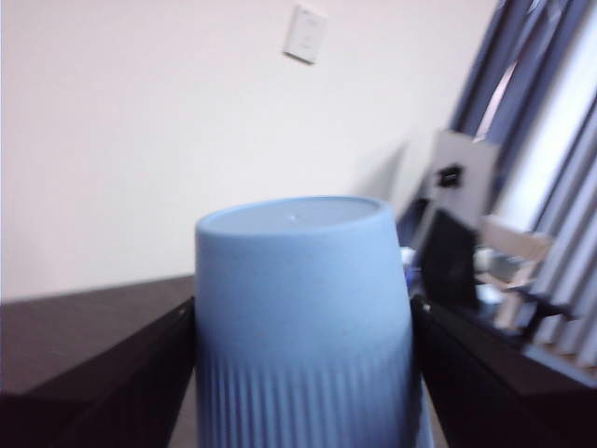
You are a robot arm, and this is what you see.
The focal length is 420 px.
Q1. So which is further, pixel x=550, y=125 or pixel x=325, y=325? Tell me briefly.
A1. The more distant is pixel x=550, y=125.

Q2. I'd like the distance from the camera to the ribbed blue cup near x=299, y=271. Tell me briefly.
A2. Around 92 mm.

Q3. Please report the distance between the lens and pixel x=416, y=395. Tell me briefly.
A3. Looks like 110 mm.

